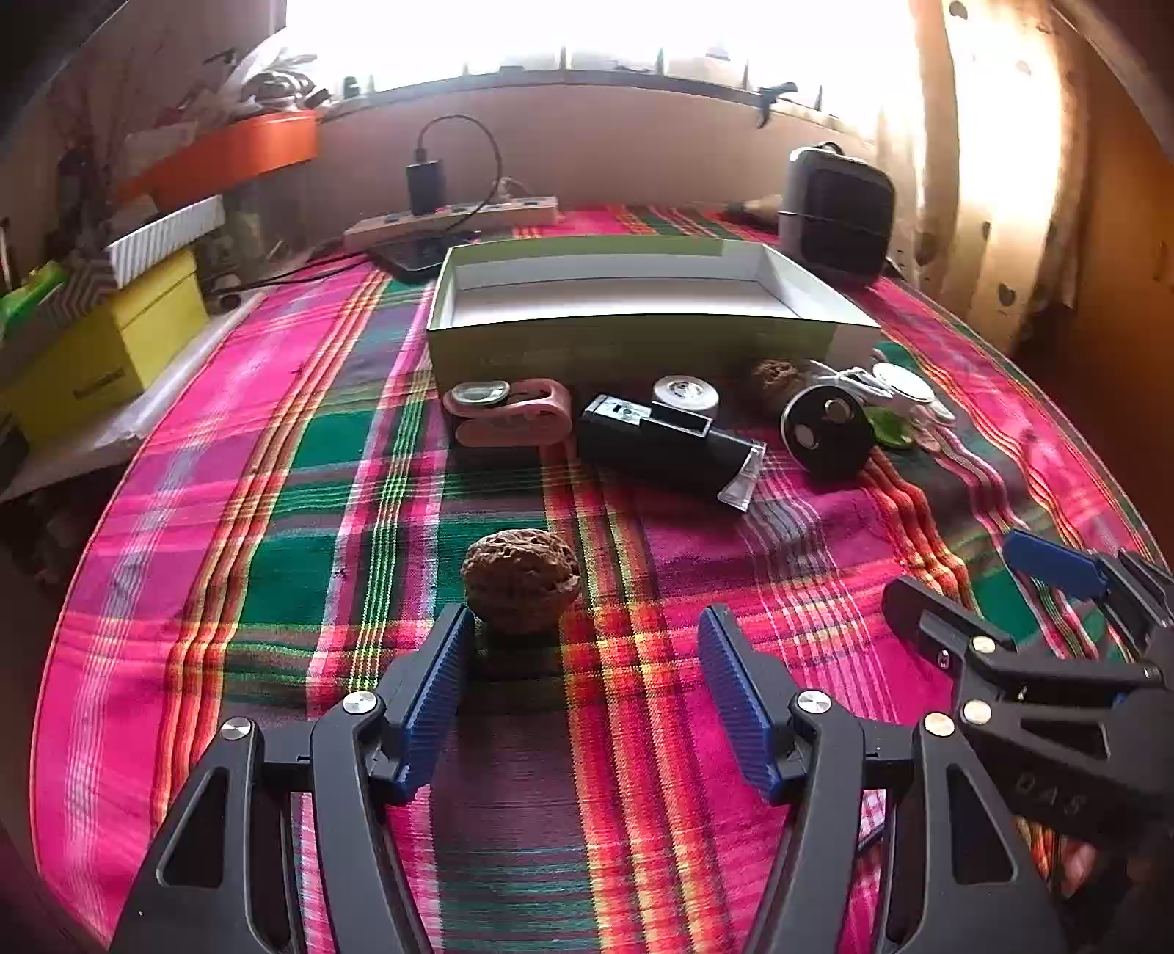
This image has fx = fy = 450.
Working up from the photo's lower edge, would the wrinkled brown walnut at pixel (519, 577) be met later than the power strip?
no
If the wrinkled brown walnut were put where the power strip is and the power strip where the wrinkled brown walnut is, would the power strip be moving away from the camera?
no
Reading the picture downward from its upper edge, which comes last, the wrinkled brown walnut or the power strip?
the wrinkled brown walnut
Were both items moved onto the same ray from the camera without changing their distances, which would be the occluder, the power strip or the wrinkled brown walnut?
the wrinkled brown walnut
